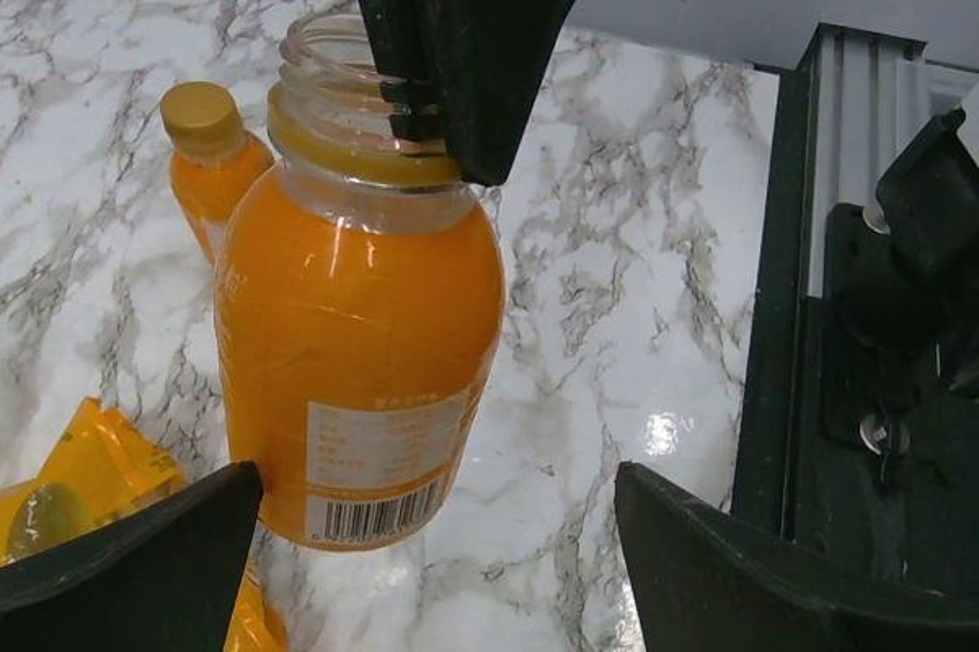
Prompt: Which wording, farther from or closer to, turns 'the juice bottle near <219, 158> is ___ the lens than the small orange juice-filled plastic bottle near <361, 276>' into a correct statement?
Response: farther from

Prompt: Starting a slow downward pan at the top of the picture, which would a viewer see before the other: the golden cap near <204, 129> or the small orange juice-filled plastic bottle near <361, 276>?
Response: the golden cap

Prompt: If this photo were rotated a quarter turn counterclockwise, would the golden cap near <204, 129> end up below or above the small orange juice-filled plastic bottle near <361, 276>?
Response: below

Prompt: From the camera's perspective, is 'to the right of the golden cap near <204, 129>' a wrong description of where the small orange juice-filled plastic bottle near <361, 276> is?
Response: no

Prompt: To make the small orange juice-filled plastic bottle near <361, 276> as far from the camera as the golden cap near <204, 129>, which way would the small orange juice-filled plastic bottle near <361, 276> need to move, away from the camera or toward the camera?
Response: away from the camera

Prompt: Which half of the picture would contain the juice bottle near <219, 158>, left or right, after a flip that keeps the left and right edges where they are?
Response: left

